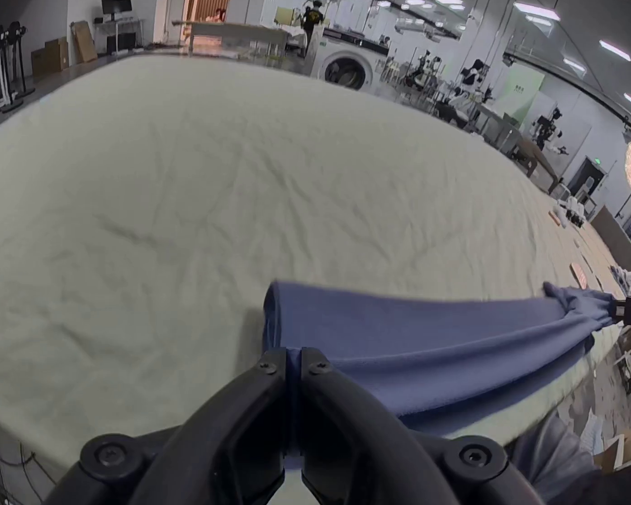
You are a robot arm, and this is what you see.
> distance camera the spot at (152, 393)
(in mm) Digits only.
131
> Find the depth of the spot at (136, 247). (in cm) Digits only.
19.3
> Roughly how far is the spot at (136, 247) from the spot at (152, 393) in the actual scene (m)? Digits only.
0.129
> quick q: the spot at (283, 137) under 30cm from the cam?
no
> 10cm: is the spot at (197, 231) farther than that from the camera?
yes
